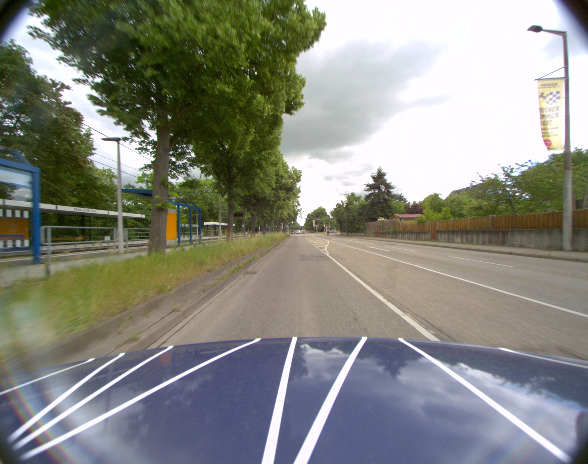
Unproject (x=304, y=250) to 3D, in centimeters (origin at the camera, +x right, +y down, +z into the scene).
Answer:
(74, 134, 1724)

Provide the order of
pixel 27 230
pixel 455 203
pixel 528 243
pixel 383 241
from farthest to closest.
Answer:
1. pixel 455 203
2. pixel 383 241
3. pixel 528 243
4. pixel 27 230

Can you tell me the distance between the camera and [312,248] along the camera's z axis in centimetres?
1932

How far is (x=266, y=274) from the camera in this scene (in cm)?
809

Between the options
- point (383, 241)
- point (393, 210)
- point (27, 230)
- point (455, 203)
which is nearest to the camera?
point (27, 230)

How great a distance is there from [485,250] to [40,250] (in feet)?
61.1

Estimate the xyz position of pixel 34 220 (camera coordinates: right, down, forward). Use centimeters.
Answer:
(-606, -32, 480)

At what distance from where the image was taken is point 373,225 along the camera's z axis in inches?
1495

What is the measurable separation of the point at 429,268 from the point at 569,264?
526cm

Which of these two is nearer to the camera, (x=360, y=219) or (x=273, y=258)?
(x=273, y=258)

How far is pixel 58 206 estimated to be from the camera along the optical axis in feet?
52.6

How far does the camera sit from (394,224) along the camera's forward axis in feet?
97.2

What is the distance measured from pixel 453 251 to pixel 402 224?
14806 millimetres

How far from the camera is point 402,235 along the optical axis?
88.6 ft

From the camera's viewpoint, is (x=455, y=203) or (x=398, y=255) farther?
(x=455, y=203)

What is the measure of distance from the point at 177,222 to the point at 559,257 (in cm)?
1774

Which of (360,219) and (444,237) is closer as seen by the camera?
(444,237)

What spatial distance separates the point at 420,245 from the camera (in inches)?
717

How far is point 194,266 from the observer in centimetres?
601

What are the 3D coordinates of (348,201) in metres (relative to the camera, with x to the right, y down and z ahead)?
(12.67, -7.93, 49.44)

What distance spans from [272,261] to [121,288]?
8.08m

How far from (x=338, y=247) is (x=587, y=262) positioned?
1343 centimetres

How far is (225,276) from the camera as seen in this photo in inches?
285
